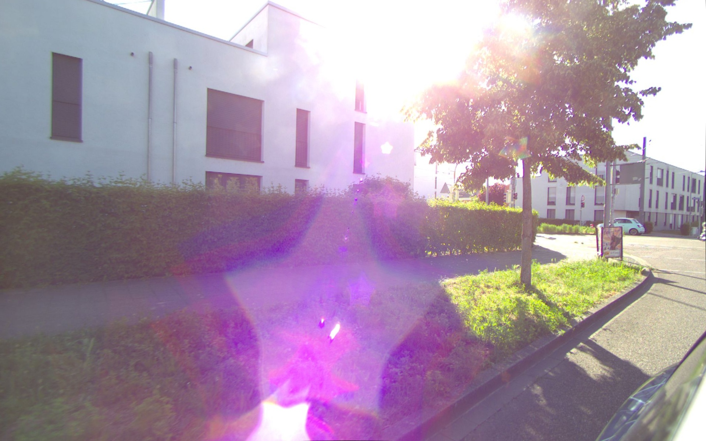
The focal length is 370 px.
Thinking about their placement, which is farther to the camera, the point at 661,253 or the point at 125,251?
the point at 661,253

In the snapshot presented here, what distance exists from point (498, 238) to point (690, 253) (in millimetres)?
8084

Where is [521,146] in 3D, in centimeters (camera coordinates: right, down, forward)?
(288, -111, 606)

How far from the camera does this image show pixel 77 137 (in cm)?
1080

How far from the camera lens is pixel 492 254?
11.5m

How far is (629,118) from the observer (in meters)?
5.60

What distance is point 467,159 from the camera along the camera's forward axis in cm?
697

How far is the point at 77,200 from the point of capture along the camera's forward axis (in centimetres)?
575

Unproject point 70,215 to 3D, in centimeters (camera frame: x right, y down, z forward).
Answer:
(-435, -2, 570)

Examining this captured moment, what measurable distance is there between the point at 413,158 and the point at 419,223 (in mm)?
10111

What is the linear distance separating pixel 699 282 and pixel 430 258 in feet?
19.6

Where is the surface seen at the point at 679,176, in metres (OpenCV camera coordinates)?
(47.59, -5.42, 52.42)

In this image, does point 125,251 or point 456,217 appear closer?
point 125,251

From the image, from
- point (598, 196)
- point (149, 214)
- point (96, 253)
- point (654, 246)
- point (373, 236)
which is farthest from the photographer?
point (598, 196)

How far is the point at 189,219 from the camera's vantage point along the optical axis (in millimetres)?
6802

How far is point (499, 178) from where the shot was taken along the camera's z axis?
25.2ft

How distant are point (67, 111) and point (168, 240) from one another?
7227mm

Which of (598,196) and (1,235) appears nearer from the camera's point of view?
(1,235)

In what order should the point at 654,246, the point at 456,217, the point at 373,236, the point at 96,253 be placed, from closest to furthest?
the point at 96,253, the point at 373,236, the point at 456,217, the point at 654,246

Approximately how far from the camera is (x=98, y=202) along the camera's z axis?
5.87m

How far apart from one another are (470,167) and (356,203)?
2.81m

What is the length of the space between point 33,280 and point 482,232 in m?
11.4

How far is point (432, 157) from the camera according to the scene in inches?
328
